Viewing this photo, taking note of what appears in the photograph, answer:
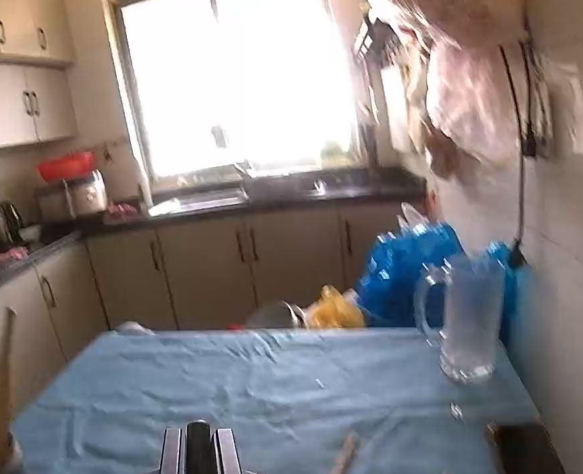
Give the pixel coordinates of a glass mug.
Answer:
(466, 321)

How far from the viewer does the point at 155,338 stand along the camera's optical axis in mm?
679

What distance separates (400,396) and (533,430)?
0.596 ft

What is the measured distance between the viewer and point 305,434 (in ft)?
1.385

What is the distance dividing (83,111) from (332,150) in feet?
4.572

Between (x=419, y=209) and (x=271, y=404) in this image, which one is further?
(x=419, y=209)

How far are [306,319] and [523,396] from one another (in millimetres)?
586

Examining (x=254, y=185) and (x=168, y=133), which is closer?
(x=254, y=185)

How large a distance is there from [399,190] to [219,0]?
1.421 metres

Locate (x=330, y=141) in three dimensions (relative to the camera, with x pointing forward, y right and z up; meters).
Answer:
(2.123, 0.217, 0.506)

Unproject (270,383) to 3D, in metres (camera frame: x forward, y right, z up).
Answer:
(0.528, -0.025, -0.196)

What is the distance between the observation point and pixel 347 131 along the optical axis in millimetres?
2114

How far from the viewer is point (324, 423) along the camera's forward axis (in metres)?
0.441

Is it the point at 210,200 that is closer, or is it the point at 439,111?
the point at 439,111

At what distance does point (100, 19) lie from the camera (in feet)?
6.369

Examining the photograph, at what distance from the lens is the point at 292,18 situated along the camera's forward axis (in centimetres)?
199.2

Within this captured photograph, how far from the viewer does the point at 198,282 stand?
1.684m

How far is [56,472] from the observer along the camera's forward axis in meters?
0.350
